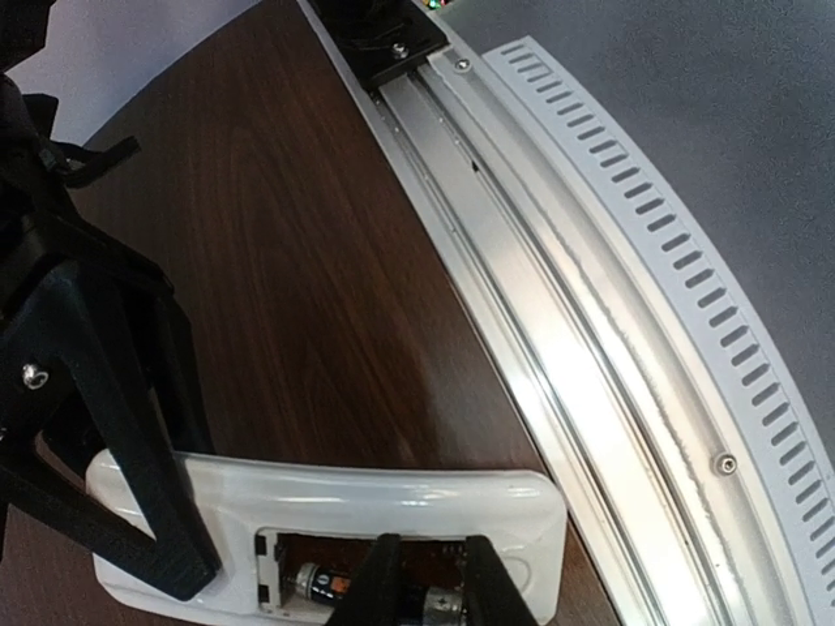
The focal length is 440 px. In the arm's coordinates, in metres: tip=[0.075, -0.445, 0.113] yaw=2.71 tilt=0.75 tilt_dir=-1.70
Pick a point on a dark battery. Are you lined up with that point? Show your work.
Dark battery: pixel (422, 605)
Where the gripper would land if it went straight down: (436, 550)
Offset right in the picture ≈ -0.001 m
Offset up in the picture ≈ -0.012 m
Picture right, in the arm's axes = (cos(yaw), sin(yaw)) = (cos(2.71), sin(2.71)) = (-0.908, 0.418)
Picture up, in the arm's axes = (-sin(yaw), cos(yaw)) = (-0.418, -0.908)
Move = offset right * picture right + offset up * picture up = -0.001 * (-0.908, 0.418) + (-0.012) * (-0.418, -0.908) = (0.006, 0.010) m
Target = tip + move = (0.075, -0.445) + (0.006, 0.010) = (0.081, -0.435) m
Length of the move = sqrt(0.006^2 + 0.010^2) = 0.012 m
Lined up (within 0.02 m)? 0.012 < 0.02, so yes
